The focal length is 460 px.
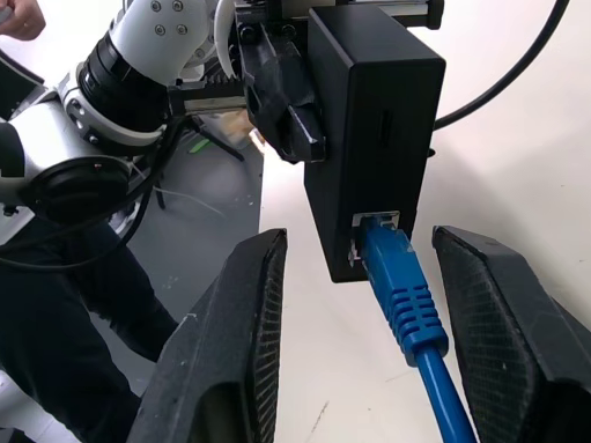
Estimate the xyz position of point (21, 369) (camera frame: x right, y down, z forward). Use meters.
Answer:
(-0.433, 0.234, 0.743)

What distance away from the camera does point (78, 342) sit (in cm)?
78.1

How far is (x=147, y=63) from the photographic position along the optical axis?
0.245 meters

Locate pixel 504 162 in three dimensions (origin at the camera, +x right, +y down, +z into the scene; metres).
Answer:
(0.131, -0.037, 0.278)

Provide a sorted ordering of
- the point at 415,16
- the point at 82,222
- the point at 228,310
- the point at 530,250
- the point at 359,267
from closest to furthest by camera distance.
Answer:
the point at 228,310
the point at 359,267
the point at 415,16
the point at 530,250
the point at 82,222

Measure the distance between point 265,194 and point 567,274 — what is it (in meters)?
0.217

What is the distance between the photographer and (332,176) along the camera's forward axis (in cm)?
11.6

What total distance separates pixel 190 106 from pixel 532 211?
0.186 metres

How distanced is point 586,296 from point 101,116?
269mm

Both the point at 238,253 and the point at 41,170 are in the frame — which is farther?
the point at 41,170

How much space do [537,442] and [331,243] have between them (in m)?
0.073

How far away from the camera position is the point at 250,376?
59 mm

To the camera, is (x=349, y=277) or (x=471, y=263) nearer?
(x=471, y=263)

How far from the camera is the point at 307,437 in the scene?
0.213m

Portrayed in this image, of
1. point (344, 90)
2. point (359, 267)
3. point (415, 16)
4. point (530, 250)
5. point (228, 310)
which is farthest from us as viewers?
point (530, 250)

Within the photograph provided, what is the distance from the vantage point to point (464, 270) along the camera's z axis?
0.265ft

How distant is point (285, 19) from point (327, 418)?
173 mm

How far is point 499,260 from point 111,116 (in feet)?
0.820

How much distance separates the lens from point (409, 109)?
0.326ft

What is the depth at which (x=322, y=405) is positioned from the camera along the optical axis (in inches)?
8.71

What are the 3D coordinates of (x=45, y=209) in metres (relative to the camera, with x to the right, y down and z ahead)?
(-0.150, -0.007, 0.278)

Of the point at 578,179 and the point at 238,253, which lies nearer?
the point at 238,253

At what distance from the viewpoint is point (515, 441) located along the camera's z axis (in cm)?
6.3
